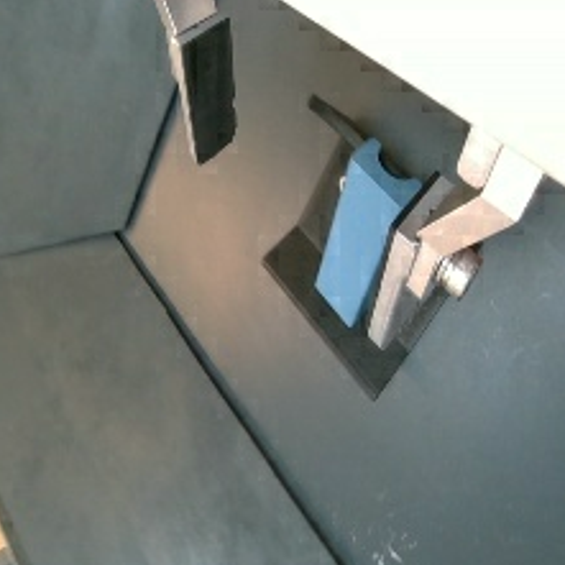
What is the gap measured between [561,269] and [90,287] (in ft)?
1.39

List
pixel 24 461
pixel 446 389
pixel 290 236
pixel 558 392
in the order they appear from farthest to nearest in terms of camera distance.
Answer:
pixel 24 461 → pixel 290 236 → pixel 446 389 → pixel 558 392

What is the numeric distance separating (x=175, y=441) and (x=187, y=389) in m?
0.04

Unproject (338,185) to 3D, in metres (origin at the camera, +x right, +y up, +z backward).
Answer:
(0.044, 0.057, -0.318)

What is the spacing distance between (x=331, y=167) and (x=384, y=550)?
24.0 centimetres

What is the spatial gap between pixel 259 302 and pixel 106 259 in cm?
19.3

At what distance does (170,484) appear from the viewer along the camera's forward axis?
35.7cm

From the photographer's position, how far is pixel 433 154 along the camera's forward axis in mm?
290

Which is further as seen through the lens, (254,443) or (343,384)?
(254,443)

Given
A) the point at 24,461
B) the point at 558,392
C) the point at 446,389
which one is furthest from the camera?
the point at 24,461

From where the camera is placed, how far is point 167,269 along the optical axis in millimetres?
425

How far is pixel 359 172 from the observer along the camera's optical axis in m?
0.23

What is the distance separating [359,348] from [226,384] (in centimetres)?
15.6

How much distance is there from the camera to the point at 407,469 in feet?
1.03

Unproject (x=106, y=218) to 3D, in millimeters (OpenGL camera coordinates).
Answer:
(-196, 53, -438)

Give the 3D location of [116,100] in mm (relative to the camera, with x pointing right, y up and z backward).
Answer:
(-165, 135, -392)

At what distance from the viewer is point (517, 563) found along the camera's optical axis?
0.28 m

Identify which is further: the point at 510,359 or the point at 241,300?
the point at 241,300

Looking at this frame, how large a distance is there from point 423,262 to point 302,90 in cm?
25.4

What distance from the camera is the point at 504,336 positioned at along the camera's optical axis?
0.27 m

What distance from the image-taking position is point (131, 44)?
0.37 meters

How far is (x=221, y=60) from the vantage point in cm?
14.0

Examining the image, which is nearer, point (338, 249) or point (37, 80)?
point (338, 249)
